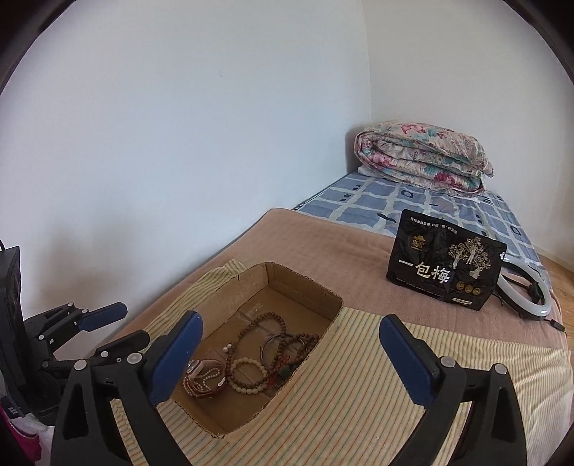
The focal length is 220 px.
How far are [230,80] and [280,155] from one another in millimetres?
290

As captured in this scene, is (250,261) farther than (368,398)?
Yes

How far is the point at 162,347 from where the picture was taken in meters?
0.074

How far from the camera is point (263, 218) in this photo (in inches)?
25.39

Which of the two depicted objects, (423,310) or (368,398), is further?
(423,310)

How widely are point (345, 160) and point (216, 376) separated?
1110 mm

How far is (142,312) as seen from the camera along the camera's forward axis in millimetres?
395

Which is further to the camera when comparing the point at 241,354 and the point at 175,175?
the point at 175,175

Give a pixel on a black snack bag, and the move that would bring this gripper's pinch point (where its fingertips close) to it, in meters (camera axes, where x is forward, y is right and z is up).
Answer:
(445, 273), offset (0.212, 0.296, -0.009)

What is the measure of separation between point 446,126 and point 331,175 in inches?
37.26

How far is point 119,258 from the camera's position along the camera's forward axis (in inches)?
12.97

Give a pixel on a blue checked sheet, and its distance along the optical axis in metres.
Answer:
(423,204), 0.753 metres

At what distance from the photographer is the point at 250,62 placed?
1.345 feet

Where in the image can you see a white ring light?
(527, 298)

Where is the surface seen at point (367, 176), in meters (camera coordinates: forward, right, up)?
(1.065, 0.415, 0.383)

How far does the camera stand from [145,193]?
1.128 feet

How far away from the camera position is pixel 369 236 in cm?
55.6

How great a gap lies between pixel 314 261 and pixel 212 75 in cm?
49.0

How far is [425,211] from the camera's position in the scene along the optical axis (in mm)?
710

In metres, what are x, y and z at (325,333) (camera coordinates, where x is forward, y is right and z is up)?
(0.264, 0.047, -0.108)
